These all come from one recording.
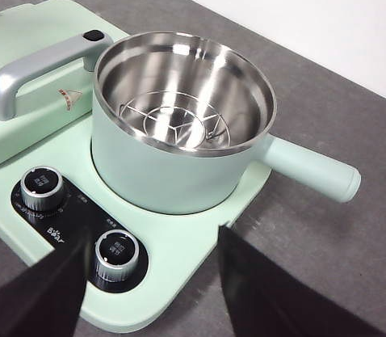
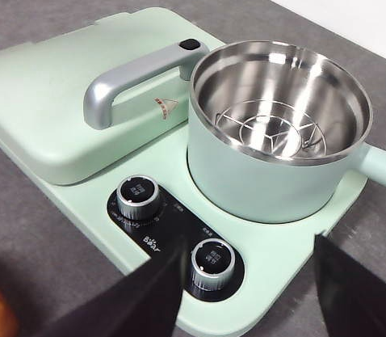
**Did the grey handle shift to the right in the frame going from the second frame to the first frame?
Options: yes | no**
no

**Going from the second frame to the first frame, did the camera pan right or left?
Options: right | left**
right

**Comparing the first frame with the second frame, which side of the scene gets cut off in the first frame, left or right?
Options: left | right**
left

